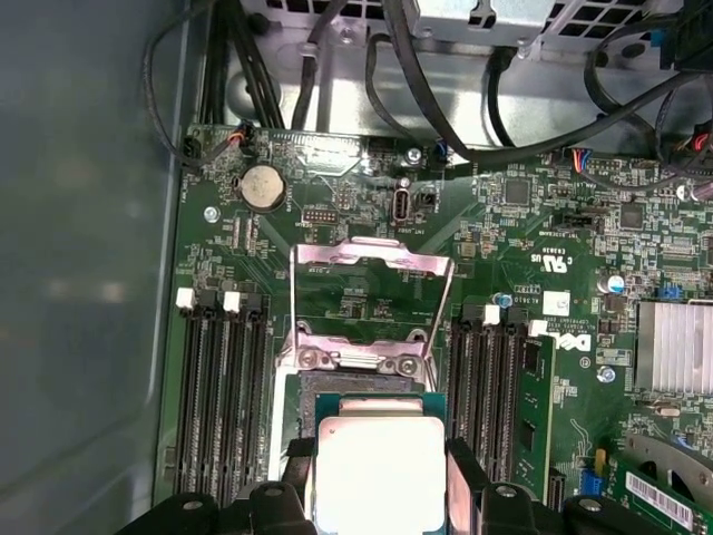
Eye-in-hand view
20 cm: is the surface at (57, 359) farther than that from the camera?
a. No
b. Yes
a
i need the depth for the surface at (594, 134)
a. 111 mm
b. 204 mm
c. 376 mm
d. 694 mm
b
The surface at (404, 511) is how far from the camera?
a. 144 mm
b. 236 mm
a
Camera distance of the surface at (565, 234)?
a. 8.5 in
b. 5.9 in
a
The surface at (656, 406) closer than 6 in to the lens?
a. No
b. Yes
a
